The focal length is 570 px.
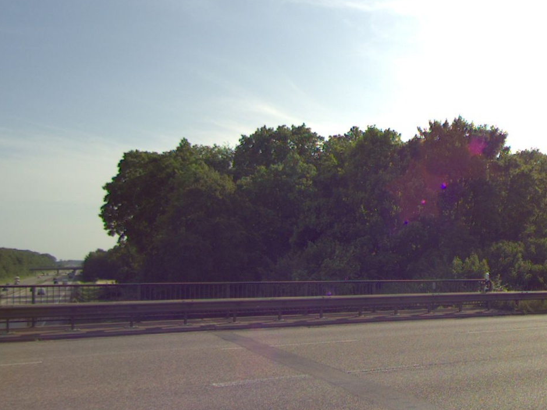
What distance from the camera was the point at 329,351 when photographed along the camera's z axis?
9287 mm

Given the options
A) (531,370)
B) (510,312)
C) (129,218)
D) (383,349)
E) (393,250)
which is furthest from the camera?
(129,218)

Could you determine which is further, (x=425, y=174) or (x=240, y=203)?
(x=240, y=203)

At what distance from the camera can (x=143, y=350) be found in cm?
1023

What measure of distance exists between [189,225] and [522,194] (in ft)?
109

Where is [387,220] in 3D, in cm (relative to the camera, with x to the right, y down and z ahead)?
(639, 77, 3149)

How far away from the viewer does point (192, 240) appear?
53.2m

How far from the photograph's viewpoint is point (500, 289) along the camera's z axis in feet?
63.0

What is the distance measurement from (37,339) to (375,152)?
2128 centimetres

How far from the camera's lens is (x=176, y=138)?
3229 inches

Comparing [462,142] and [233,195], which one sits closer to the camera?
[462,142]

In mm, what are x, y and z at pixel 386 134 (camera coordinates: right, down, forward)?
(6111, -3668, 30848)

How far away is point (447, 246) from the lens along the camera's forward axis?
26.3m

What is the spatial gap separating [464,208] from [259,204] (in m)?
32.8

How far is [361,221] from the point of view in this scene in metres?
29.1

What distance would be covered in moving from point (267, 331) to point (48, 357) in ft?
15.4

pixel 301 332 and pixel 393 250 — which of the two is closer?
pixel 301 332

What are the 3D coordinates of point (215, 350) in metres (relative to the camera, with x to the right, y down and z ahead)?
(-0.97, 2.40, 9.94)

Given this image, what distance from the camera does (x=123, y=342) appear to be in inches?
456

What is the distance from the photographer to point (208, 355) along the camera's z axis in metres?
9.33

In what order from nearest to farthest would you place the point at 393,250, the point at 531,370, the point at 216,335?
the point at 531,370
the point at 216,335
the point at 393,250

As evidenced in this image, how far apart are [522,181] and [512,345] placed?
2261cm

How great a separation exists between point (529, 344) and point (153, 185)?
73.8m
